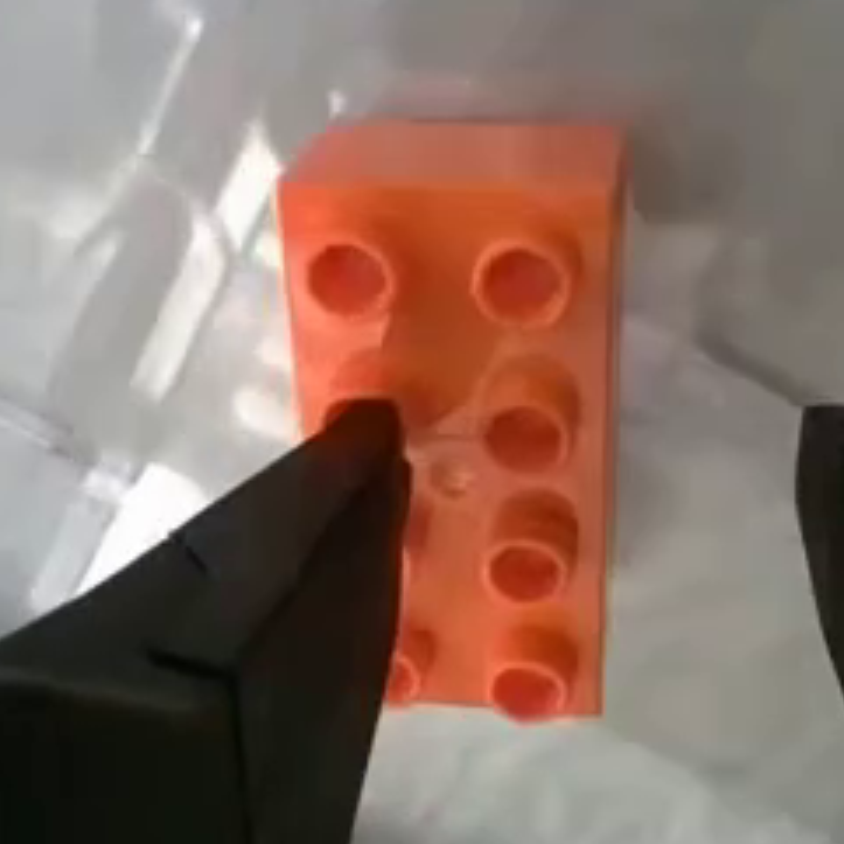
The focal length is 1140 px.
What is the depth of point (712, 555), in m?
0.147
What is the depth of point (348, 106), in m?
0.130
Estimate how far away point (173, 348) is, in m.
0.147
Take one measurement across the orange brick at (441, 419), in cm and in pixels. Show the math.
Real size ≈ 6.0 cm
Edges: (431, 702), (452, 124)
Size in pixels = √((452 − 431)² + (702 − 124)²) = 578 px
